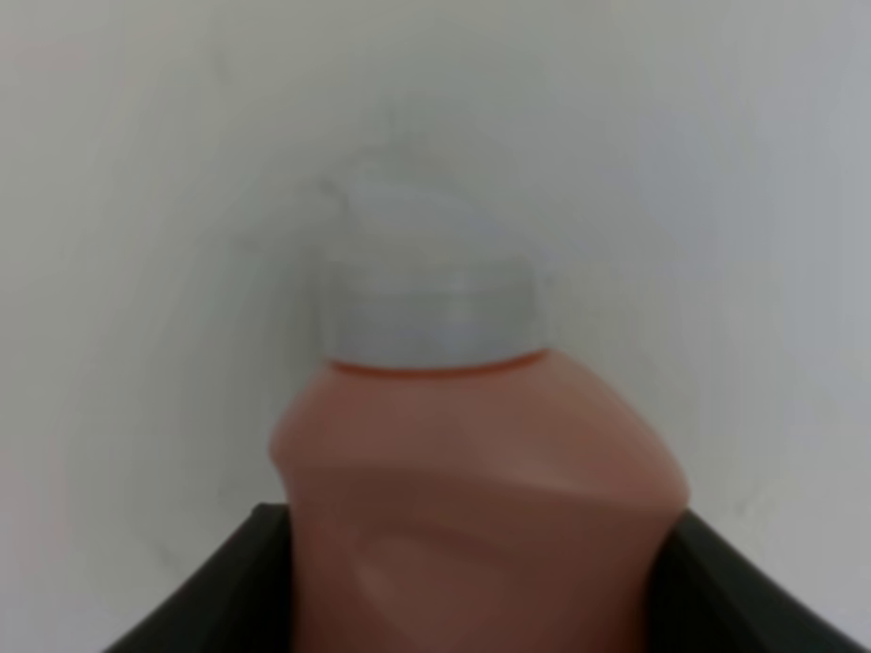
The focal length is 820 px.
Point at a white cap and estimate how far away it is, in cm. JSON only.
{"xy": [425, 291], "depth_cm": 12.6}
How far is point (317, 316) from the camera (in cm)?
13.3
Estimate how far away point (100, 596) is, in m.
0.156
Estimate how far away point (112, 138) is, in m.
0.140
